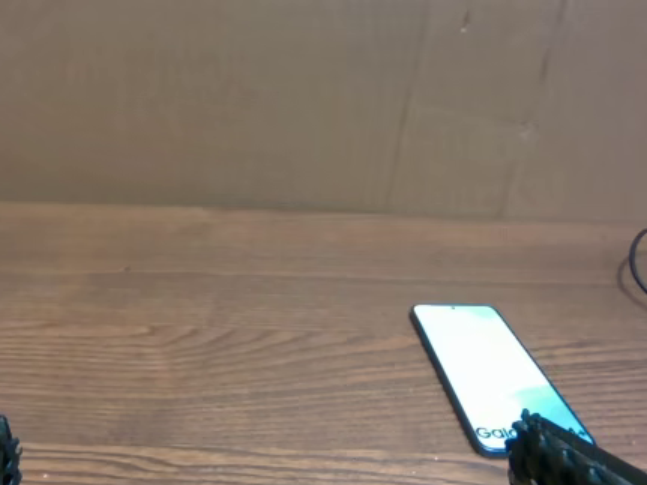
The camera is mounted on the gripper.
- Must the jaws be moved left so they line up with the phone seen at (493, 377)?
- No
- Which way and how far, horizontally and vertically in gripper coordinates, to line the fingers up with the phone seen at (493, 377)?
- 17.5cm right, 15.2cm down
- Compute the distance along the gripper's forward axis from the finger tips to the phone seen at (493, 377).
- 21.2cm
